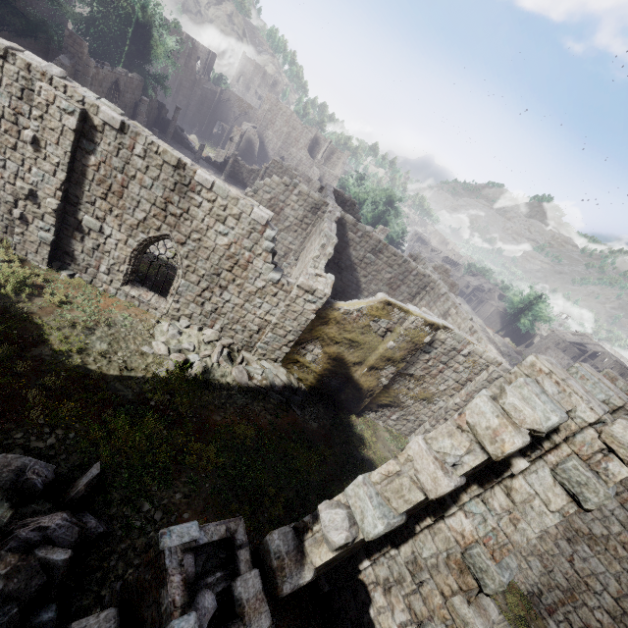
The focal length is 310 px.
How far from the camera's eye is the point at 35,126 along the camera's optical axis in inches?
394

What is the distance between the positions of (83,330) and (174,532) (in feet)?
32.0

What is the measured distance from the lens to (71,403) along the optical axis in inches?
344

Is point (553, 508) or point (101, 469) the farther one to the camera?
point (101, 469)

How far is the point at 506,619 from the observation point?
10867 mm

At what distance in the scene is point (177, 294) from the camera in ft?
43.2

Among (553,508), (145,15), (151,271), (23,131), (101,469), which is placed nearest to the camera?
(553,508)

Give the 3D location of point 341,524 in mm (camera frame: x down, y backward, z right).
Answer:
(3040, -4535, 404)

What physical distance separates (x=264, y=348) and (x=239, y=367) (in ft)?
4.56

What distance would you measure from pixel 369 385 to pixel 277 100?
6457 centimetres

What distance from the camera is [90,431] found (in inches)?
337

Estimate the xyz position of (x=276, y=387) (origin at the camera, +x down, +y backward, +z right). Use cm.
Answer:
(326, -1402, -169)

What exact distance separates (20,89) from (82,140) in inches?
79.6

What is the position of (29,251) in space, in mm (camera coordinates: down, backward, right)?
(-2389, -12039, -10892)

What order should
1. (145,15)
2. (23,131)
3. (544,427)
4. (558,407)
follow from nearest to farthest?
1. (544,427)
2. (558,407)
3. (23,131)
4. (145,15)

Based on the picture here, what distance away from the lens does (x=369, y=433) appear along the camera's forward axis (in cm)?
1523

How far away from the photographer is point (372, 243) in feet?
70.8

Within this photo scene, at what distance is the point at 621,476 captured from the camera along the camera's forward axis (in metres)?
4.80

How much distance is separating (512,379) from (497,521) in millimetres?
2658

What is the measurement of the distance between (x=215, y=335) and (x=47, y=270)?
270 inches

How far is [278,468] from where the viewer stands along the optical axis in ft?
35.4

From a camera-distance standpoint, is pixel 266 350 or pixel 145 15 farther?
pixel 145 15

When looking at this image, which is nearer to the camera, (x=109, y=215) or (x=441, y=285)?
(x=109, y=215)
